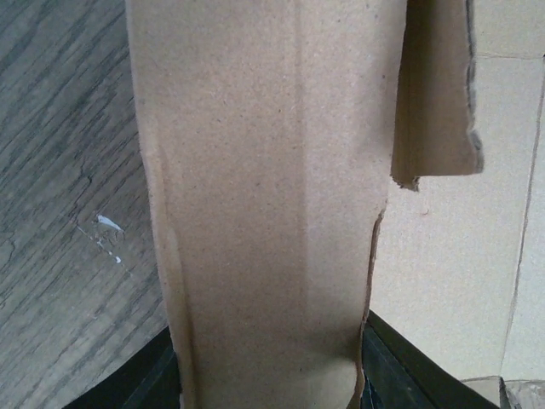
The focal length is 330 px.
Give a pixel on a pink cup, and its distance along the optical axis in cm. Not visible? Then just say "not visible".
not visible
Please report the distance between the lens and the surface at (186, 86). (Unit: cm) Use a full sentence.
The surface at (186, 86) sits 6.1 cm from the camera.
How much is the distance from the surface at (386, 226) to the surface at (31, 227)? (Unit: cm) Use a full sentence.
The segment joining the surface at (386, 226) and the surface at (31, 227) has a length of 16.3 cm.
